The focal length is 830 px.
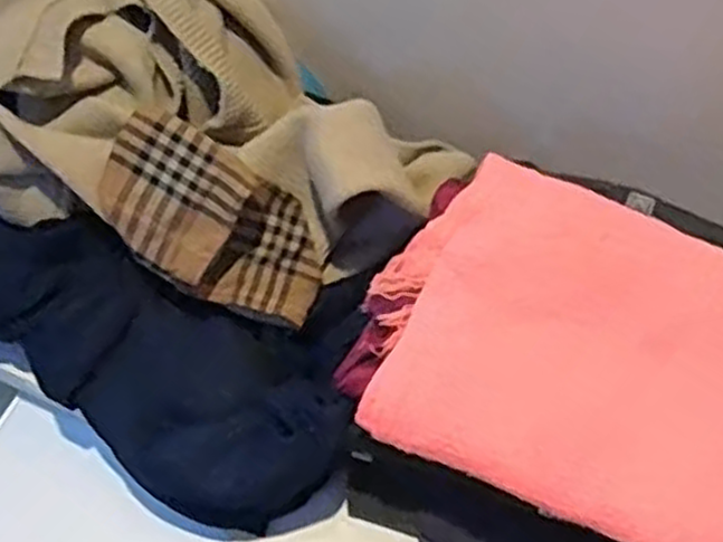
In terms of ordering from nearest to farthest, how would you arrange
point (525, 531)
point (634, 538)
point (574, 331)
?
1. point (634, 538)
2. point (574, 331)
3. point (525, 531)

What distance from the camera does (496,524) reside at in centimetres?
60.1

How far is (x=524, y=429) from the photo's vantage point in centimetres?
52.0

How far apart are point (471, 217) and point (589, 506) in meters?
0.20

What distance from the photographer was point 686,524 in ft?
1.59

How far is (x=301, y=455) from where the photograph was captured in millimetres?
576

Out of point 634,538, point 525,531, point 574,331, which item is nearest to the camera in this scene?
point 634,538

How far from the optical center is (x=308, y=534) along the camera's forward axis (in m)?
0.65

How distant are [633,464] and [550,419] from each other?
0.176ft

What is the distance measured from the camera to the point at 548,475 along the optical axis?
20.01 inches

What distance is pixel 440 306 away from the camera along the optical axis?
0.55m

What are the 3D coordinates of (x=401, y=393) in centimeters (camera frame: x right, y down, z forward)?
(2.5, 8.0, 53.6)

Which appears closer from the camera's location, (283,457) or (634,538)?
(634,538)

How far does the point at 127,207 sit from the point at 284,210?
11.8 cm

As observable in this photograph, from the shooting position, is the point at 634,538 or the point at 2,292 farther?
the point at 2,292

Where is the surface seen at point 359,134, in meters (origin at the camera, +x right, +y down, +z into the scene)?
(-0.003, -0.093, 0.581)

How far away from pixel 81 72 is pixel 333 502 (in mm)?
380

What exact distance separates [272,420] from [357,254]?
149 mm

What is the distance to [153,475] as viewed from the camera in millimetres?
581

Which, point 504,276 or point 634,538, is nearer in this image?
point 634,538

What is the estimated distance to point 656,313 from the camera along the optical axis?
0.54 meters

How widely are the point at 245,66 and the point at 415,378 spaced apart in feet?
0.96

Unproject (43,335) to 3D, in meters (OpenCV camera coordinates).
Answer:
(-0.236, 0.049, 0.599)
